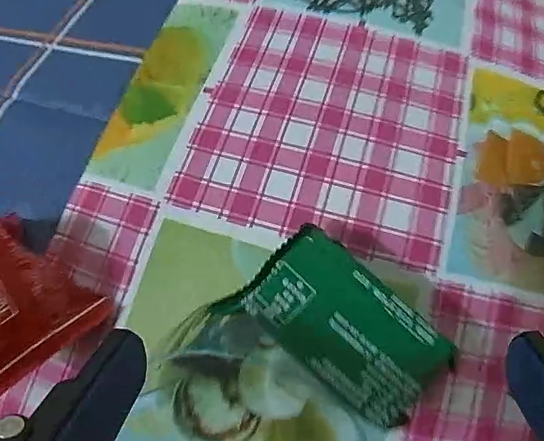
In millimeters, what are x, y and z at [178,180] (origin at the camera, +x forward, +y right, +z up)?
(198, -43, 18)

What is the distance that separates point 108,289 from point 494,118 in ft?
0.67

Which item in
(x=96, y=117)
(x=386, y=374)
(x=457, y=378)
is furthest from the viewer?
(x=96, y=117)

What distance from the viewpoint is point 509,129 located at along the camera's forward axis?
0.20m

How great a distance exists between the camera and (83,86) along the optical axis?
0.23 meters

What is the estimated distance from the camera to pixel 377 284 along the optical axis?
15.2 cm

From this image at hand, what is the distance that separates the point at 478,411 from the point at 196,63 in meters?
0.22

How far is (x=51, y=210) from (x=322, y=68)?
15.4 cm

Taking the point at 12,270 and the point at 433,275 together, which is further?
the point at 433,275

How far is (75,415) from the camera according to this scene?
0.07m

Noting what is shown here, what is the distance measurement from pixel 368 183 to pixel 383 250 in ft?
0.10

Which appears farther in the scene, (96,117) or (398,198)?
(96,117)

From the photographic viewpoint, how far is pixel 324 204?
0.19 m

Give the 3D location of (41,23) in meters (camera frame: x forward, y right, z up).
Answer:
(0.263, -0.171, 0.138)

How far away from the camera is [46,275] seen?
0.523 feet

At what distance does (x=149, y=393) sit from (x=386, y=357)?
94 millimetres

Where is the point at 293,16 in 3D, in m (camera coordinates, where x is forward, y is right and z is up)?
(0.226, 0.010, 0.113)

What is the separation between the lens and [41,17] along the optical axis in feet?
0.87

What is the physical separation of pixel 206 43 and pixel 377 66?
3.69 inches

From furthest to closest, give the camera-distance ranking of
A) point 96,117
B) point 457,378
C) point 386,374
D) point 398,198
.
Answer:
point 96,117, point 398,198, point 457,378, point 386,374

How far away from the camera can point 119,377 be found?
3.69 inches

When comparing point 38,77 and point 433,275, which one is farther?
point 38,77

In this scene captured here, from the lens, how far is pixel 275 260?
0.521 feet
